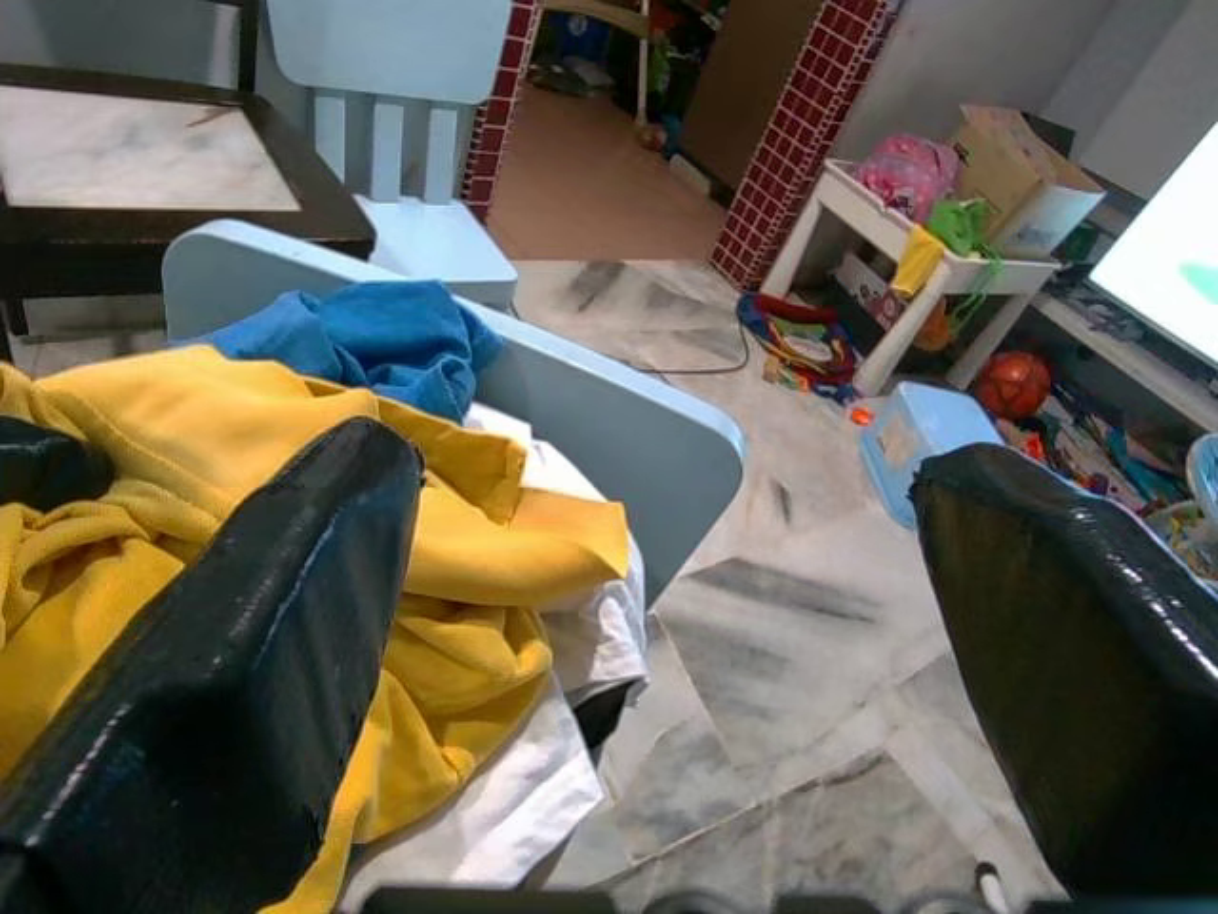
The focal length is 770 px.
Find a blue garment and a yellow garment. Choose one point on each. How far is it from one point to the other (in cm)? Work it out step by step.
Blue garment: pixel (404, 341), depth: about 40.5 cm
Yellow garment: pixel (923, 248), depth: about 169.1 cm
Difference in the image plane: about 89.8 cm
Depth difference = 169.1 - 40.5 = 128.6 cm
Distance = sqrt(difference in the image plane^2 + depth difference^2) = sqrt(89.8^2 + 128.6^2) = 156.9 cm
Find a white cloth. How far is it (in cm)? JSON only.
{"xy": [535, 791], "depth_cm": 27.8}
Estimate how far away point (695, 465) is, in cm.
46.4
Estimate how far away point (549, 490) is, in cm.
34.8
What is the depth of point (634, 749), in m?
1.004
